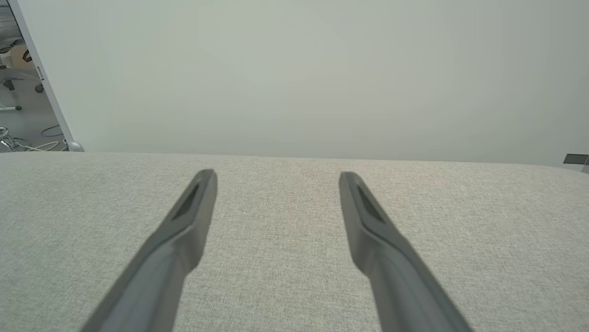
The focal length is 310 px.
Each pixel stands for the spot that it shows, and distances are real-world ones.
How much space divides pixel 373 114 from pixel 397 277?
56.4cm

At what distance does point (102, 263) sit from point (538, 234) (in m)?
0.406

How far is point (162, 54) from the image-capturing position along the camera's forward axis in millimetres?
620

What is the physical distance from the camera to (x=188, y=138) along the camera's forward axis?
72.1cm

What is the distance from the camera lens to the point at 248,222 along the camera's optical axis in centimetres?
31.7

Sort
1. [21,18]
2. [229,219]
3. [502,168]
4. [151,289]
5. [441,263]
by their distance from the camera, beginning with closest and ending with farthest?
[151,289]
[441,263]
[229,219]
[502,168]
[21,18]

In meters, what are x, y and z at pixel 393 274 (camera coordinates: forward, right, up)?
(0.072, 0.022, -0.024)

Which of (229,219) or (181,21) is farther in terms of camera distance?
(181,21)

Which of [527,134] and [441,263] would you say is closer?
[441,263]

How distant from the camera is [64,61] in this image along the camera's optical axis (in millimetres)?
676

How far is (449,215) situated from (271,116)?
16.14 inches

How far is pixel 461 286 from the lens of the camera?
254 mm

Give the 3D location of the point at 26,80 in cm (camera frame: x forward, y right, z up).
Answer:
(251.6, -243.8, 77.7)

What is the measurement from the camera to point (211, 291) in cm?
24.6

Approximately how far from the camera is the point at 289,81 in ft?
1.975

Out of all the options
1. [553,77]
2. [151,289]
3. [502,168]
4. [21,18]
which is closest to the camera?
[151,289]

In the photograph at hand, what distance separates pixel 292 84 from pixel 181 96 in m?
0.257

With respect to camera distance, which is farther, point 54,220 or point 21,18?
point 21,18

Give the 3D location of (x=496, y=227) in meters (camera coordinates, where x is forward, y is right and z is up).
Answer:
(0.314, 0.193, -0.059)

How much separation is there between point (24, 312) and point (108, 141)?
64.7 centimetres

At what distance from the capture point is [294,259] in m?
0.274

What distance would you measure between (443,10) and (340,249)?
432 mm

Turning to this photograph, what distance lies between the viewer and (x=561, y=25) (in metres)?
0.478
